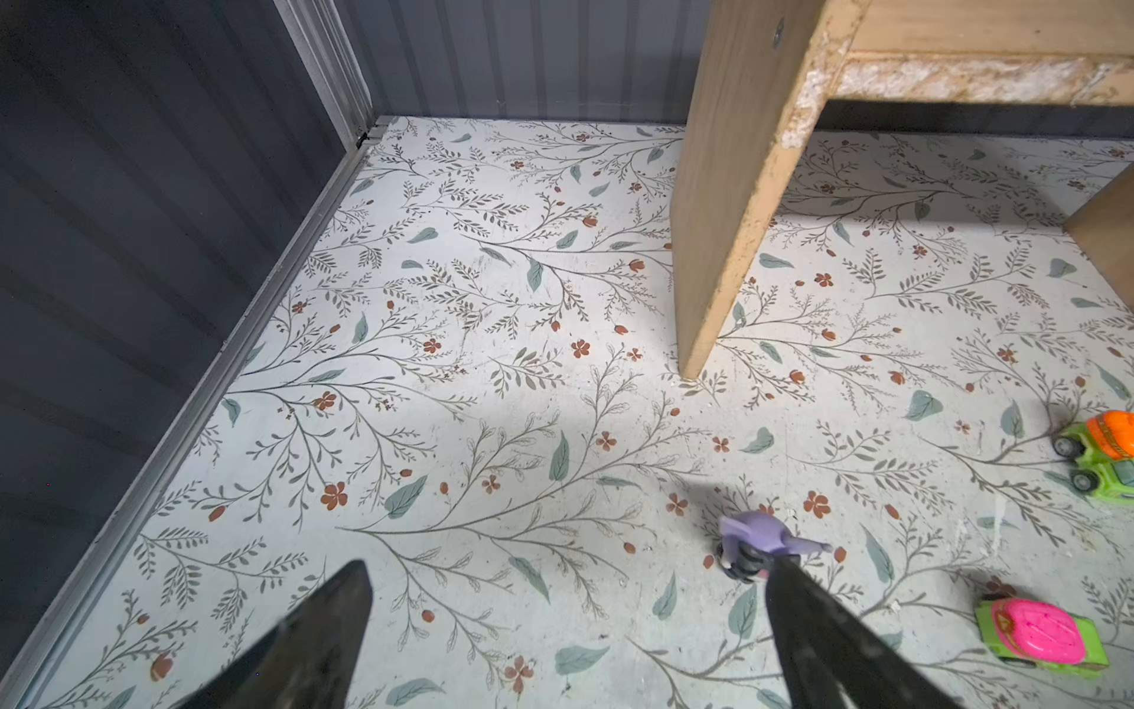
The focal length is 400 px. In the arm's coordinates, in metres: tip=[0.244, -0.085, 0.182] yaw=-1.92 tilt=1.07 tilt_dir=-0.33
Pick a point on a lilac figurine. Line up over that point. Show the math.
Lilac figurine: at (758, 537)
Going straight down, the gripper lands at: (573, 624)
Error right in the picture ≈ 0.100 m
Error up in the picture ≈ 0.033 m
Picture right, in the arm's axes = (cos(yaw), sin(yaw)) = (cos(-1.92), sin(-1.92)) = (-0.342, -0.940)
Picture up, in the arm's axes = (-sin(yaw), cos(yaw)) = (0.940, -0.342)
Move = error right × picture right + error up × picture up = 0.100 × (-0.342, -0.940) + 0.033 × (0.940, -0.342) = (-0.003, -0.105) m
Goal = tip + move = (0.244, -0.085) + (-0.003, -0.105) = (0.241, -0.190) m
Length of the move = √((-0.003)² + (-0.105)²) = 0.105 m
Lined up before the move (within 0.02 m)? 0.105 ≥ 0.02, so no
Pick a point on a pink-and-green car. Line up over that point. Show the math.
Pink-and-green car: at (1029, 631)
Going straight down, the gripper lands at: (573, 624)
Error right in the picture ≈ 0.235 m
Error up in the picture ≈ -0.007 m
Picture right, in the arm's axes = (cos(yaw), sin(yaw)) = (cos(-1.92), sin(-1.92)) = (-0.342, -0.940)
Picture up, in the arm's axes = (-sin(yaw), cos(yaw)) = (0.940, -0.342)
Move = error right × picture right + error up × picture up = 0.235 × (-0.342, -0.940) + (-0.007) × (0.940, -0.342) = (-0.087, -0.219) m
Goal = tip + move = (0.244, -0.085) + (-0.087, -0.219) = (0.157, -0.304) m
Length of the move = √((-0.087)² + (-0.219)²) = 0.236 m
Lined up before the move (within 0.02 m)? 0.236 ≥ 0.02, so no
